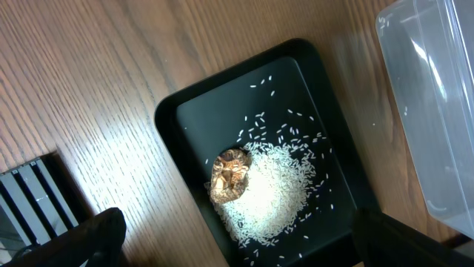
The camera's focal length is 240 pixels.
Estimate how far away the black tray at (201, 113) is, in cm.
27.9
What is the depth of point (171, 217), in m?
0.297
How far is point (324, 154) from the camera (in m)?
0.307
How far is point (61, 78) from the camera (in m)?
0.267
